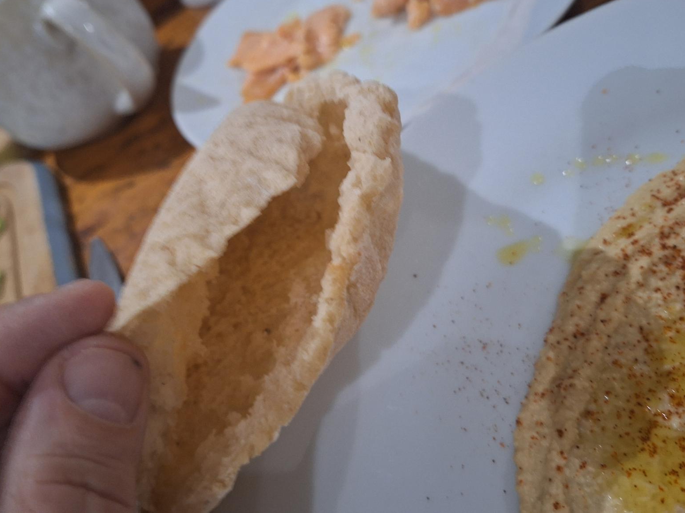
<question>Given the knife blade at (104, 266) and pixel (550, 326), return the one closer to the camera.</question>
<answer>pixel (550, 326)</answer>
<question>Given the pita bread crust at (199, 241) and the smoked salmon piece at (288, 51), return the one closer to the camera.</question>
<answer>the pita bread crust</answer>
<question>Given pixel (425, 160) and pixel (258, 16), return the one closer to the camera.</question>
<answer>pixel (425, 160)</answer>
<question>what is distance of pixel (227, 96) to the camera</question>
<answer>360 mm</answer>
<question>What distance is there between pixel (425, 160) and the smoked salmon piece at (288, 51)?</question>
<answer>133 mm</answer>
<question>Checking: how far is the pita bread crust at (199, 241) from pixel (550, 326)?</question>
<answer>115 mm</answer>
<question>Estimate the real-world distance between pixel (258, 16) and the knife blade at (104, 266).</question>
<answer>191 mm</answer>
